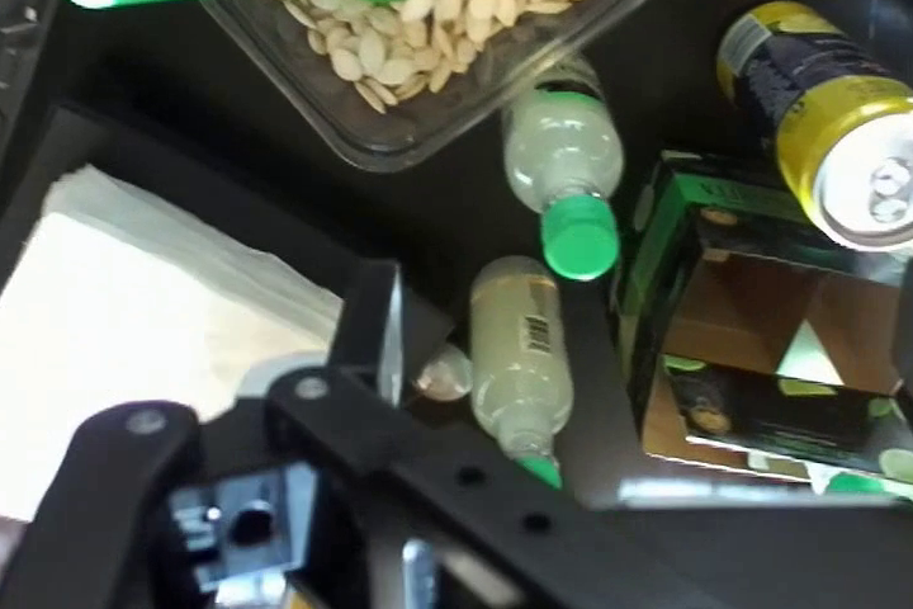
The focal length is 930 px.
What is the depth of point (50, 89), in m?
0.463
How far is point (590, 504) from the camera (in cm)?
58.7
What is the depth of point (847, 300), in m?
0.395
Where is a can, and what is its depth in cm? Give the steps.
Position in the image: (854, 130)
Edges: (777, 162), (898, 80)
Size in the image = √((898 - 777)² + (162 - 80)²) = 146 px
Physical size ≈ 5.1 cm
Depth = focal length · physical size / size in the image = 930 · 5.1 / 146 = 32.5 cm
